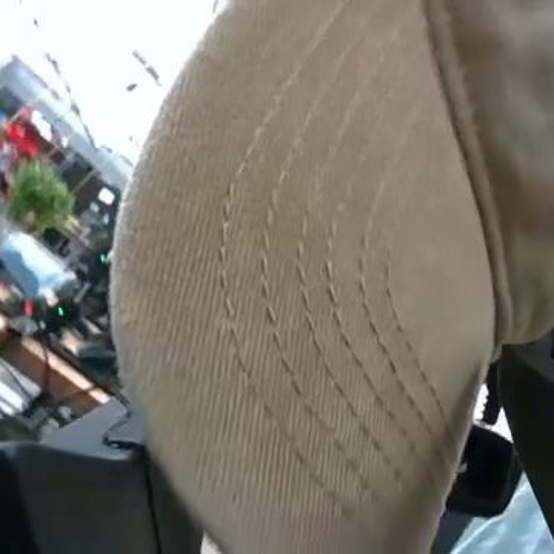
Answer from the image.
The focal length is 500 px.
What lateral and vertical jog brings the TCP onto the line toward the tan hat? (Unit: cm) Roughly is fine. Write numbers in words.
right by zero centimetres, up by five centimetres
